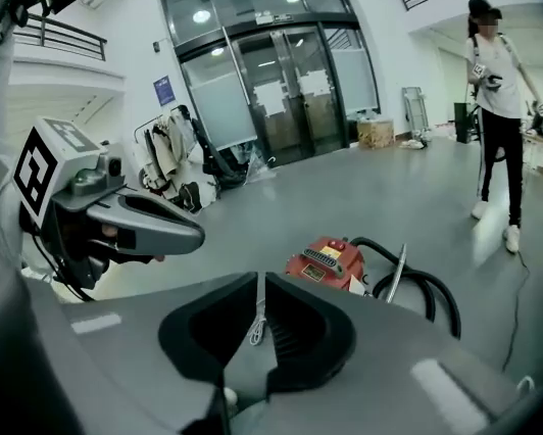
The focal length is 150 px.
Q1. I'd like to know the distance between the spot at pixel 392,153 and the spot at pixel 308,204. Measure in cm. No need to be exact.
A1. About 189 centimetres

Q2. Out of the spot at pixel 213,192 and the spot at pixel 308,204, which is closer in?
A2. The spot at pixel 308,204

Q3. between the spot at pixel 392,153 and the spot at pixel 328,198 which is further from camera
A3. The spot at pixel 392,153

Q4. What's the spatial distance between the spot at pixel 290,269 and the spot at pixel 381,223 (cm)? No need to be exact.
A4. About 98 centimetres

